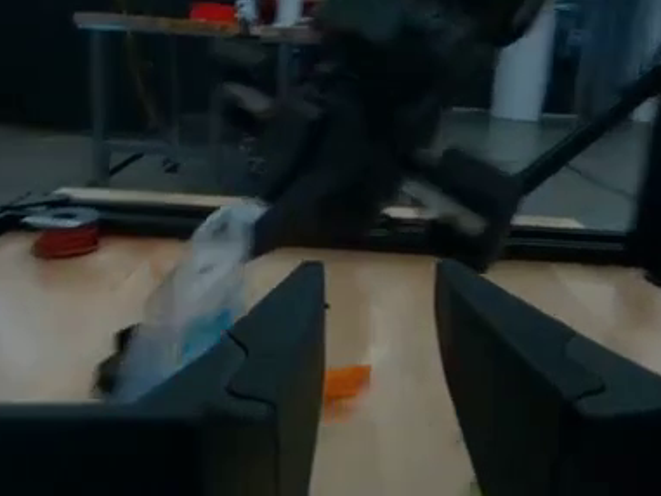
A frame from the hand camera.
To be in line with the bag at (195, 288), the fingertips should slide 7.0cm left.
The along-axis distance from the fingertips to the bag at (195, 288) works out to 11.2cm.
